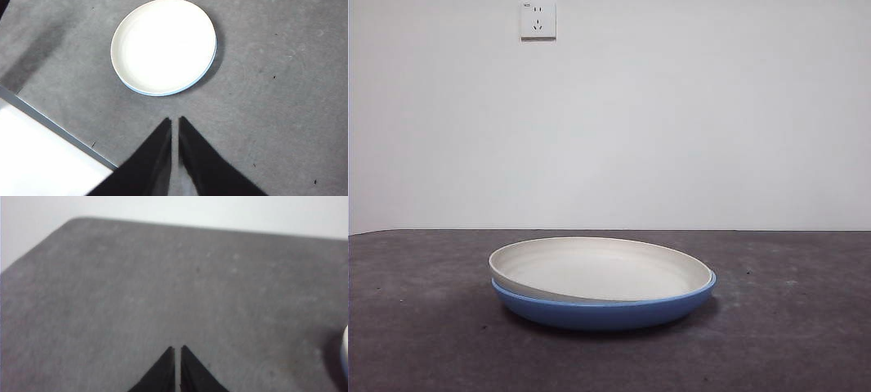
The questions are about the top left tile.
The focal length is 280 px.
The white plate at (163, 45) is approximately 20.2 centimeters in width.
